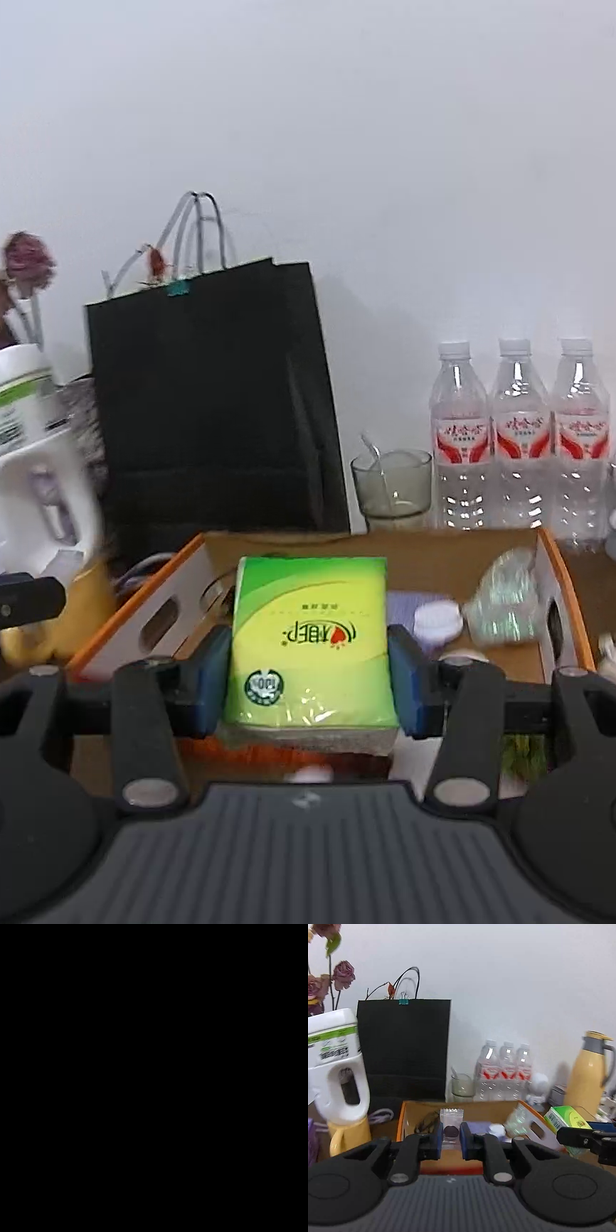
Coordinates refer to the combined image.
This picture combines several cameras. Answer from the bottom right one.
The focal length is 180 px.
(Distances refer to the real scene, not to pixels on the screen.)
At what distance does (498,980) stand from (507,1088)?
1.190 ft

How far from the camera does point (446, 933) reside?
0.432m

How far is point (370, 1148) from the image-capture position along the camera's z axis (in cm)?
7.8

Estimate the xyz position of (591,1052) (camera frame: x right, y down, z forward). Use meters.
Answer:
(0.412, -0.081, 0.445)

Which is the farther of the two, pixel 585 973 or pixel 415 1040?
pixel 585 973

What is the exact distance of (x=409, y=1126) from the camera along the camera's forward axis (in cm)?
43.4

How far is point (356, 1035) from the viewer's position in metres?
0.265

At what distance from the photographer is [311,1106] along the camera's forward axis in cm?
43.6

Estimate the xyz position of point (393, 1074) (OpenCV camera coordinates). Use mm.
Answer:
(-180, -10, 443)

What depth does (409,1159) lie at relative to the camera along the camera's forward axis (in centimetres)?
6.9

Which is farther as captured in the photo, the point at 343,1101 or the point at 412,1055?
the point at 412,1055

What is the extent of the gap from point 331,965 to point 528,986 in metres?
0.689

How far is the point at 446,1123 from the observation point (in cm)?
12.5

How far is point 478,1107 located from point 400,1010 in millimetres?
325

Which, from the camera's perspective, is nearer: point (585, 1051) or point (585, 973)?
point (585, 1051)

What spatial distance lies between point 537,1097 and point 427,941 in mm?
655

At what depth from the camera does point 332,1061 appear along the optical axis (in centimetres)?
23.9
